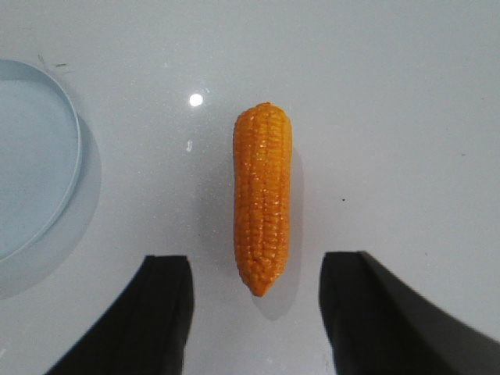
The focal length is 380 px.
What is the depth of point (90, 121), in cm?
33.2
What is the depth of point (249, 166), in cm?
26.7
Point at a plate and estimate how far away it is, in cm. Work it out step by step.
Location: (41, 140)
Opposite edges: (40, 71), (40, 236)
Apparent size = 236 - 71 = 165 px
Real size: about 14.5 cm
Depth = focal length * real size / apparent size = 380 * 14.5 / 165 = 33.4 cm
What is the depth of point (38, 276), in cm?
29.6
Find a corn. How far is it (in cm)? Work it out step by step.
Location: (262, 128)
Opposite edges: (262, 103), (262, 294)
Apparent size = 294 - 103 = 191 px
Real size: about 13.5 cm
Depth = focal length * real size / apparent size = 380 * 13.5 / 191 = 26.9 cm
